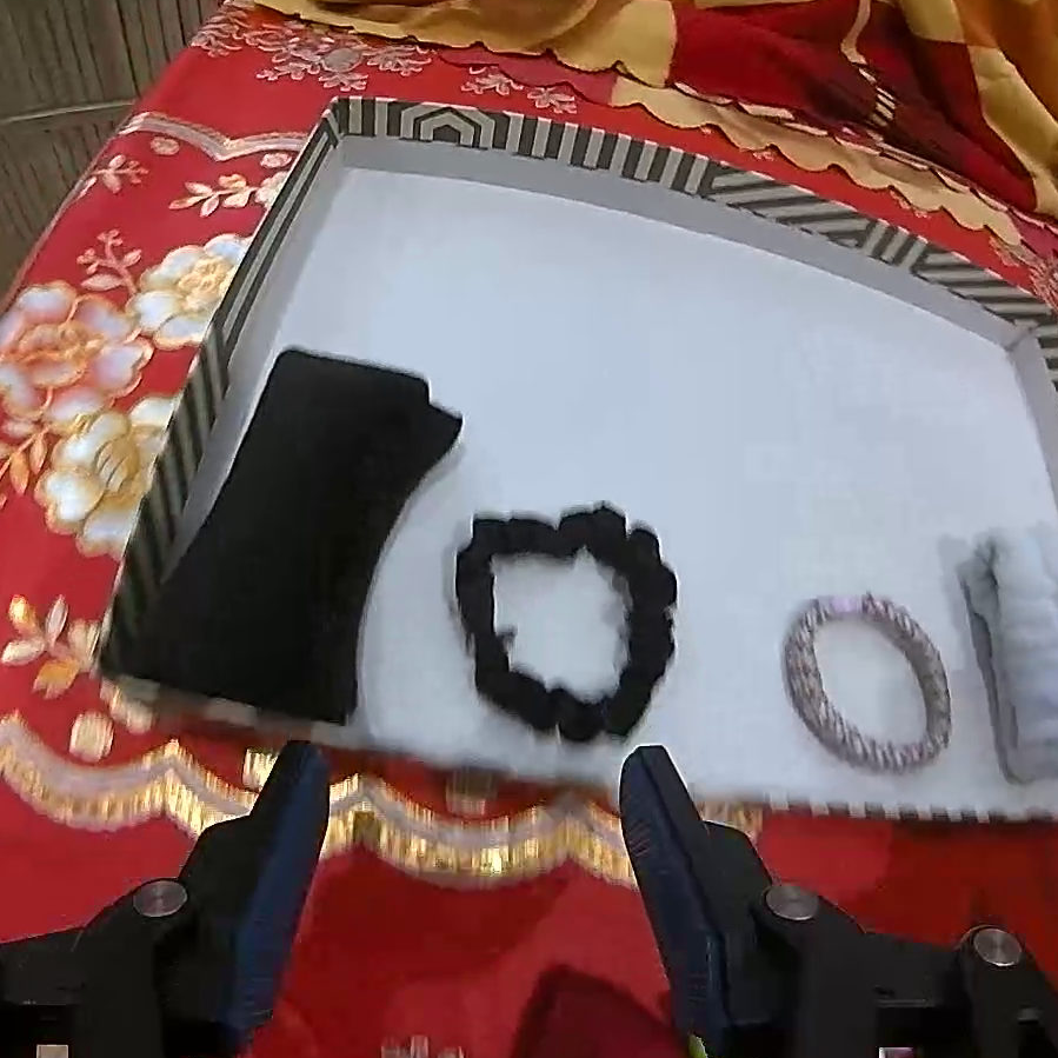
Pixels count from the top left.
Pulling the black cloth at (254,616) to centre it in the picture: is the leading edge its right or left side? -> right
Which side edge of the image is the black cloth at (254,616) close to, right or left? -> left
